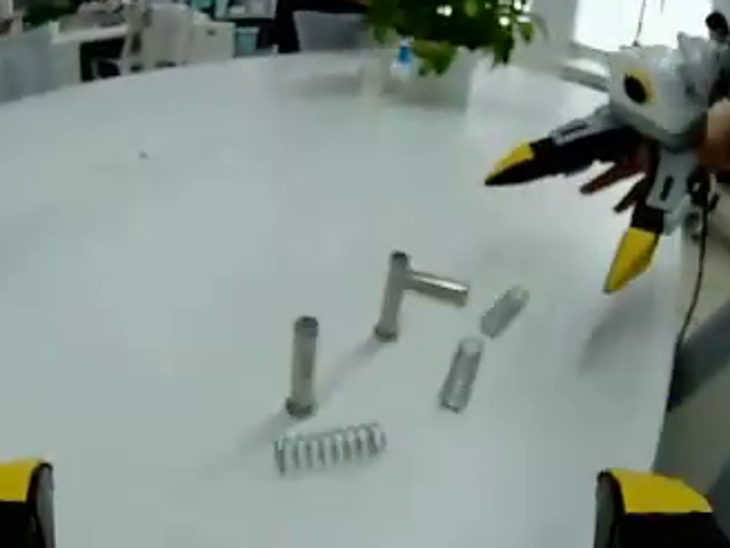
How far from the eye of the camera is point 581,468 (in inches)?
8.76

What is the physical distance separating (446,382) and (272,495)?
0.403 feet

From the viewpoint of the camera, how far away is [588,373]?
11.31 inches

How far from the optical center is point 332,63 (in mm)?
1271

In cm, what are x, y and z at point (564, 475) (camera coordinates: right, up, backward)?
(10.6, -10.7, -21.8)

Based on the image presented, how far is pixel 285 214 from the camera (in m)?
0.43

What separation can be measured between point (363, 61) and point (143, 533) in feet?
4.50

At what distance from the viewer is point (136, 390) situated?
0.769ft

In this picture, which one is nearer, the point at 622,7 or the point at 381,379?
the point at 381,379

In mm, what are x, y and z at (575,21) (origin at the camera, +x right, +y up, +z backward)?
(2150, 2490, -3906)

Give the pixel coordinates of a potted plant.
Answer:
(452,14)

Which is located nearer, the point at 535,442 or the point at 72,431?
the point at 72,431

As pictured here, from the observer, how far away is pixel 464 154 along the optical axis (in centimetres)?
64.4

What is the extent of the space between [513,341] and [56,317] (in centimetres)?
31.1

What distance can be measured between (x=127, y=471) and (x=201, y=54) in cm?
298.9

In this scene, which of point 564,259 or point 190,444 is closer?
point 190,444

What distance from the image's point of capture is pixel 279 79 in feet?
3.28

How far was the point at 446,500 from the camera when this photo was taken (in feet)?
0.67
